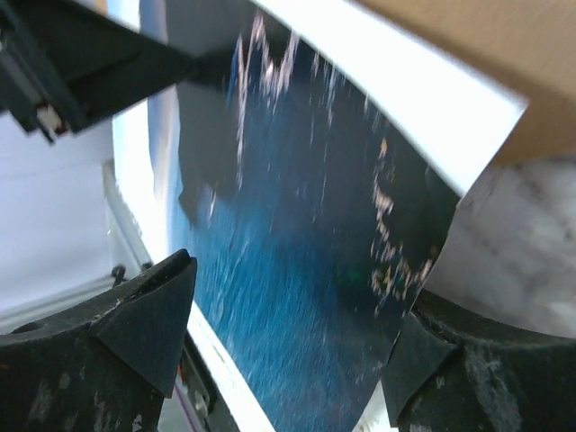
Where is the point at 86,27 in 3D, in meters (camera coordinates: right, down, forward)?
(-0.103, -0.096, 0.175)

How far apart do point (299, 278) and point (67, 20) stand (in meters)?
0.17

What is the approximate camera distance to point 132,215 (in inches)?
18.65

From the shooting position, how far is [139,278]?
11.1 centimetres

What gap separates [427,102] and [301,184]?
2.81 inches

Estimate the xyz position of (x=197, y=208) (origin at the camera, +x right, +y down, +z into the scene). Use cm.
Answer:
(-7.3, -0.8, 27.6)

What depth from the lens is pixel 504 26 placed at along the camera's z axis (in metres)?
0.09

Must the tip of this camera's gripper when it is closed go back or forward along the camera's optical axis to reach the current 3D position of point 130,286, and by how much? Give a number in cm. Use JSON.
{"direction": "back", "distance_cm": 4.5}

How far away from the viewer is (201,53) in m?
0.21

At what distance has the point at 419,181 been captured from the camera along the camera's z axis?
0.379ft

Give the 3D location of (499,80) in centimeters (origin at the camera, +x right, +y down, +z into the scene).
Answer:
(5.6, -3.7, 9.3)

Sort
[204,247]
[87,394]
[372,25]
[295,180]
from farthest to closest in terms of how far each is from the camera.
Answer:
[204,247] > [295,180] > [372,25] > [87,394]

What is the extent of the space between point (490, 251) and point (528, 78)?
0.05 metres

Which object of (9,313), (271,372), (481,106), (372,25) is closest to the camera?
(481,106)

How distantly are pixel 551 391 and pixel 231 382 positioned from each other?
1.045 feet

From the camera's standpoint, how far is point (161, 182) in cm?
33.3

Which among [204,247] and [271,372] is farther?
[204,247]

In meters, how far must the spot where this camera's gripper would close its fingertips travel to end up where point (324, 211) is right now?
0.03

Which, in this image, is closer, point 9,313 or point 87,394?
point 87,394

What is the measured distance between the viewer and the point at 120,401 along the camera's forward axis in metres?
0.09

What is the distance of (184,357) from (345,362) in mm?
298

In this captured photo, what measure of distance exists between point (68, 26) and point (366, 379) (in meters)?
0.22

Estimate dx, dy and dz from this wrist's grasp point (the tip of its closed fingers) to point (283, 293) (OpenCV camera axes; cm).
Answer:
(0.2, 2.4, 5.6)

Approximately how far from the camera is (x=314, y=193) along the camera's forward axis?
0.524 ft

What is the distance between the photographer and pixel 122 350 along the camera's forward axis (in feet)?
0.28

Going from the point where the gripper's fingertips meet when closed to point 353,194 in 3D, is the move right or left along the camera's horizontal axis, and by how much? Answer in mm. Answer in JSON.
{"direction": "right", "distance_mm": 31}

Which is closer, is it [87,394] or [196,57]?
[87,394]
